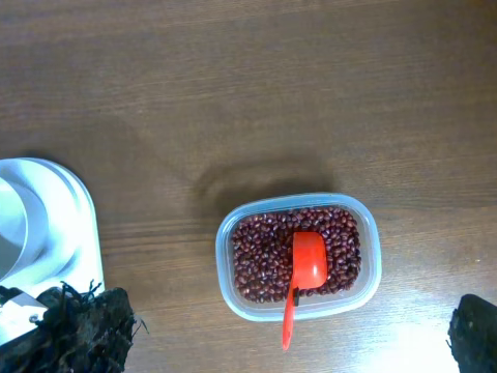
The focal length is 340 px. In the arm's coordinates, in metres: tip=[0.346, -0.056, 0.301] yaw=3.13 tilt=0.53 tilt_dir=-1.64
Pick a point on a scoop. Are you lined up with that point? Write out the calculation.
Scoop: at (310, 252)
Where the gripper would land: (289, 244)
Error right in the picture ≈ 0.020 m
Error up in the picture ≈ -0.007 m
Picture right, in the arm's axes = (cos(yaw), sin(yaw)) = (cos(3.13), sin(3.13)) = (-1.000, 0.012)
Picture up, in the arm's axes = (-sin(yaw), cos(yaw)) = (-0.012, -1.000)
Move = error right * picture right + error up * picture up = 0.020 * (-1.000, 0.012) + (-0.007) * (-0.012, -1.000) = (-0.020, 0.007) m
New position = tip + move = (0.346, -0.056) + (-0.020, 0.007) = (0.326, -0.049) m
Length of the move = sqrt((-0.020)^2 + 0.007^2) = 0.021 m
Lined up (within 0.02 m)? 0.021 >= 0.02, so no
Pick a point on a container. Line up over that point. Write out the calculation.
Container: at (318, 306)
Where the gripper would land: (289, 244)
Error right in the picture ≈ 0.029 m
Error up in the picture ≈ -0.060 m
Picture right, in the arm's axes = (cos(yaw), sin(yaw)) = (cos(3.13), sin(3.13)) = (-1.000, 0.012)
Picture up, in the arm's axes = (-sin(yaw), cos(yaw)) = (-0.012, -1.000)
Move = error right * picture right + error up * picture up = 0.029 * (-1.000, 0.012) + (-0.060) * (-0.012, -1.000) = (-0.028, 0.060) m
New position = tip + move = (0.346, -0.056) + (-0.028, 0.060) = (0.318, 0.004) m
Length of the move = sqrt((-0.028)^2 + 0.060^2) = 0.066 m
Lined up before the move (within 0.02 m)? 0.066 >= 0.02, so no
